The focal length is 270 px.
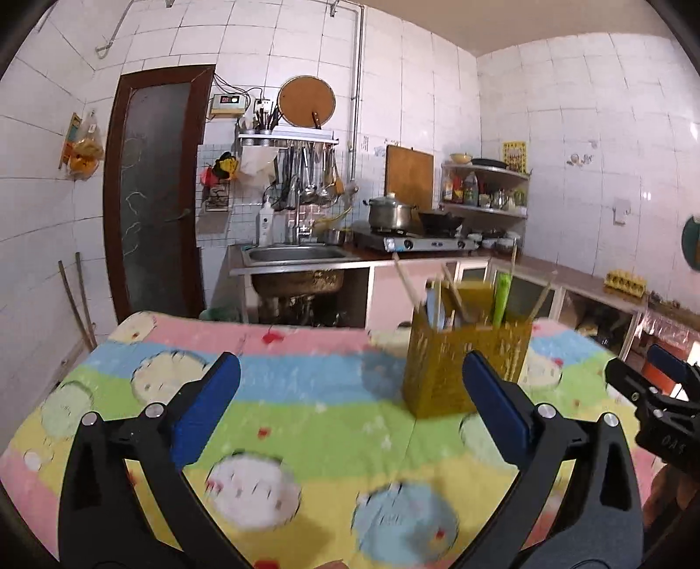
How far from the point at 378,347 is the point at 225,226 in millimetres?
1302

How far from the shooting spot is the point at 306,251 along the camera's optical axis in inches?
54.19

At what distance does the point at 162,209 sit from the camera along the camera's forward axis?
124.9cm

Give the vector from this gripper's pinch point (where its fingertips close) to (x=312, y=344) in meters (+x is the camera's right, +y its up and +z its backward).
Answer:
(-0.066, -0.081, -0.332)

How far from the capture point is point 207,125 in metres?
1.21

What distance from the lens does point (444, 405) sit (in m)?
0.30

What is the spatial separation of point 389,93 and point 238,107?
1067mm

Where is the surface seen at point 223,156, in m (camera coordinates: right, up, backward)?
(-0.662, 0.637, -1.202)

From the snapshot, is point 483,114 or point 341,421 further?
point 483,114

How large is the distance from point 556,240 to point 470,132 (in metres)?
1.22

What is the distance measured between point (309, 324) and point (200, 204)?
942 mm

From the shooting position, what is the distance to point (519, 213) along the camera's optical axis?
1.78 m

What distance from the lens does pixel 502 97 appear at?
1.75 metres

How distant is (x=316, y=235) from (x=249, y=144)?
679 millimetres

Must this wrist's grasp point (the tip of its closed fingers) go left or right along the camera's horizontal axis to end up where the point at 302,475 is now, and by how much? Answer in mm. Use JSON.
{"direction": "left", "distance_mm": 48}

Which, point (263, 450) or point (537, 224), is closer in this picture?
point (263, 450)

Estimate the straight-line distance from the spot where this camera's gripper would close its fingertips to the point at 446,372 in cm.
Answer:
20.7

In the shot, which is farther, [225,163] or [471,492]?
[225,163]

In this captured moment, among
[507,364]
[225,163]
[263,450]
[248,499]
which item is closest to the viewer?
[248,499]

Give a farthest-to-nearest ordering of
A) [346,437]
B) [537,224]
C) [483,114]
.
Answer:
[483,114]
[537,224]
[346,437]

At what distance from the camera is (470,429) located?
275 mm

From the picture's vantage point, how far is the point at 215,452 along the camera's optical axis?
221mm

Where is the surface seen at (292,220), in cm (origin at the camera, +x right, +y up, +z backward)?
(-33.5, 34.0, -154.4)

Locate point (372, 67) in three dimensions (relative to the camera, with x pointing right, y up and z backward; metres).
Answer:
(0.162, 1.518, -1.502)

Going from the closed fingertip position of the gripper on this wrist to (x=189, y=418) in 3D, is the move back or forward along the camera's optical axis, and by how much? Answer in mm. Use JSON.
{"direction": "back", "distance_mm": 66}

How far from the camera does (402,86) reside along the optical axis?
1639 mm

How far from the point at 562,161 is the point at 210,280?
2.60 meters
